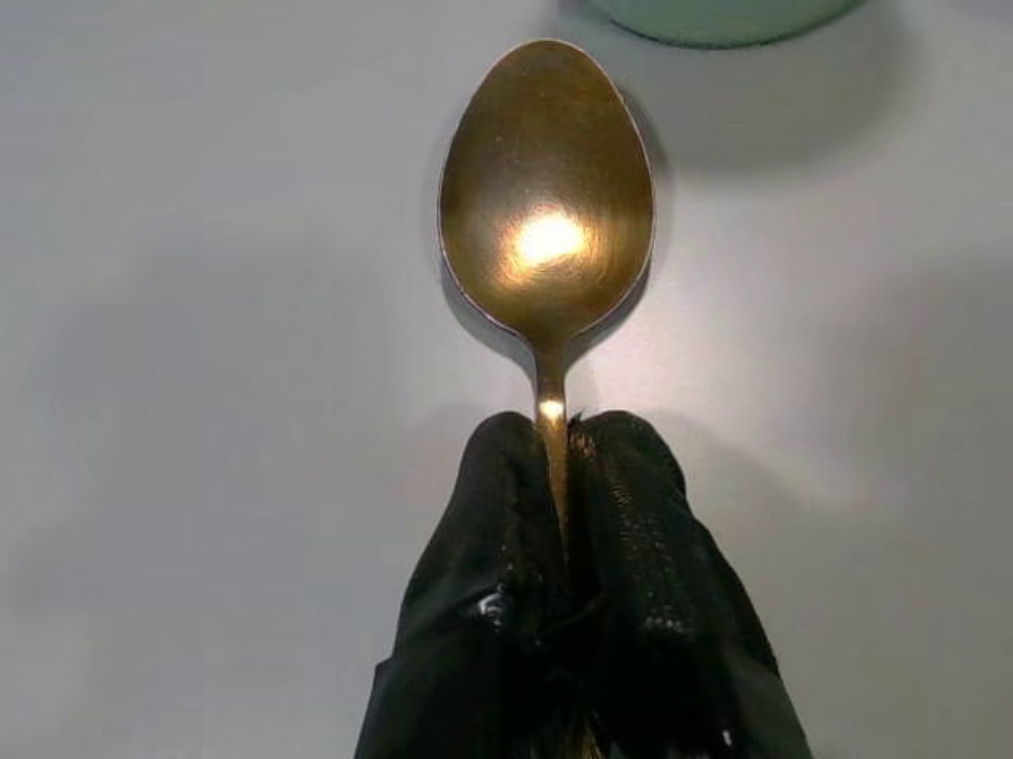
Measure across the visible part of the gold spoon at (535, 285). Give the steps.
Actual size ≈ 3.3 cm
Edge pixels: (444, 258), (617, 310)
Size in the image = √((617 − 444)² + (310 − 258)²) = 181 px
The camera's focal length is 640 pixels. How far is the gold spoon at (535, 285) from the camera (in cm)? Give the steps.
Depth = focal length × actual size ÷ size in the image = 640 × 3.3 ÷ 181 = 11.7 cm
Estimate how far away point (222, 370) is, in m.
0.132
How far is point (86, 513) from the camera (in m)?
0.127
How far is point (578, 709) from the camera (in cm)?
6.8
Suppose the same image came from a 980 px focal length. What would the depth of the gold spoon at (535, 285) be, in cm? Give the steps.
Depth = focal length × actual size ÷ size in the image = 980 × 3.3 ÷ 181 = 17.9 cm
